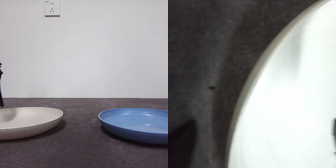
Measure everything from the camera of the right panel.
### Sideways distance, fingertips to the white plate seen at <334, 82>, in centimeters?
right: 5.5 cm

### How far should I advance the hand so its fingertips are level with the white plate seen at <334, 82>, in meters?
0.058 m

